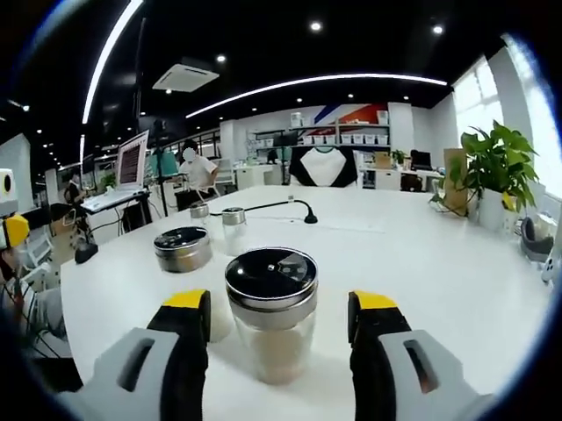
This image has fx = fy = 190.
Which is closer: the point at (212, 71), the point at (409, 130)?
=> point at (212, 71)
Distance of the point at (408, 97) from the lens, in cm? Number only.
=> 323.9
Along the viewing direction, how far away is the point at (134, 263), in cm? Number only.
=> 30.1
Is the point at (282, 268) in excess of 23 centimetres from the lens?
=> No
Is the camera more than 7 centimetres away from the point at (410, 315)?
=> Yes
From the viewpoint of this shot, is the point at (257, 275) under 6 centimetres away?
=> No
